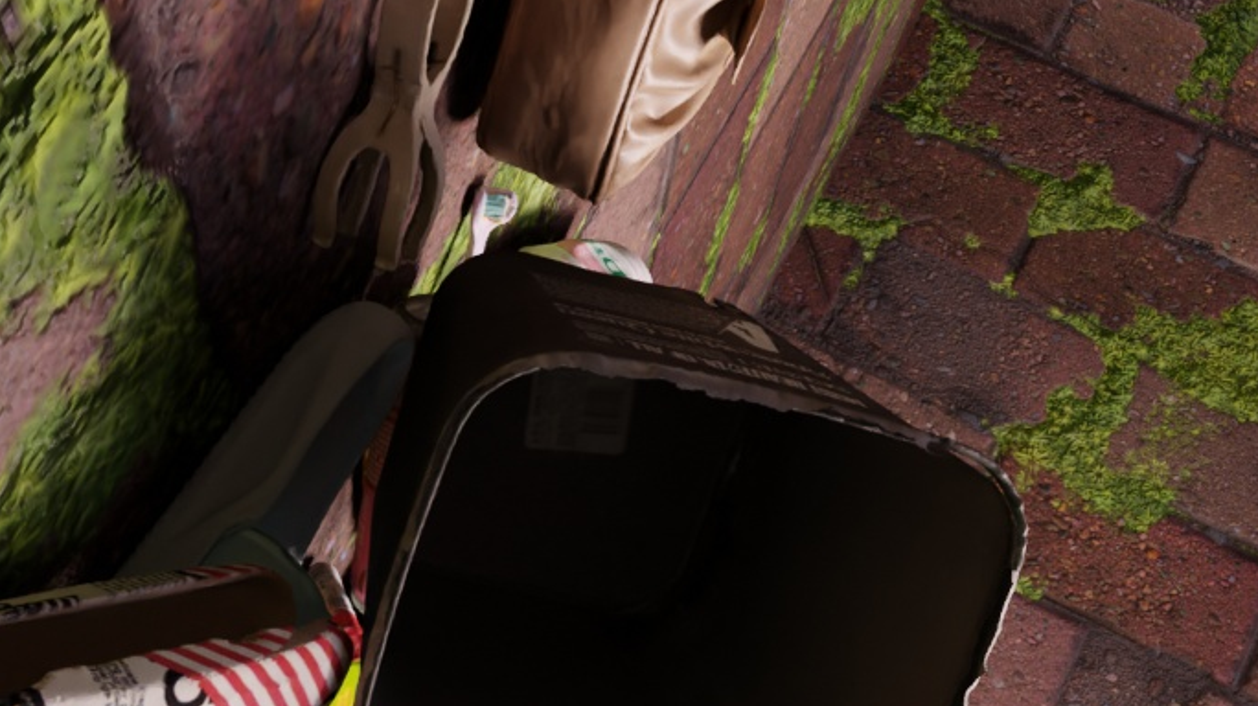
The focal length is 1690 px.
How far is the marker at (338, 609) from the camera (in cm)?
77.1
